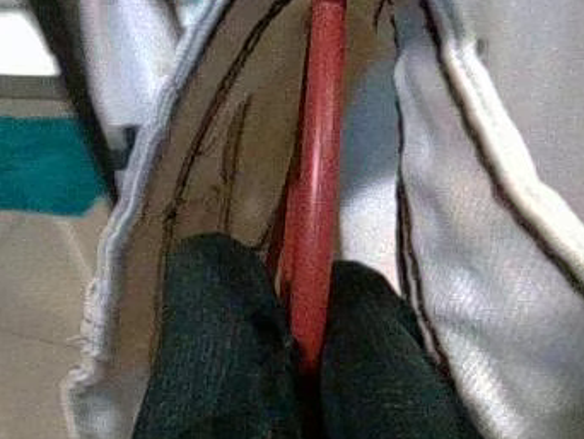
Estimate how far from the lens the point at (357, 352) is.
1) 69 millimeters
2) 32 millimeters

1

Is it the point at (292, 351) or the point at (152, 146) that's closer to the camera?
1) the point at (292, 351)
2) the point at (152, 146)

1

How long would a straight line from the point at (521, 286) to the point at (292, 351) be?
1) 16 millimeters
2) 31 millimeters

2

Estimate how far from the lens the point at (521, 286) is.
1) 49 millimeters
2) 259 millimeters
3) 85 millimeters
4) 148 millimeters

3

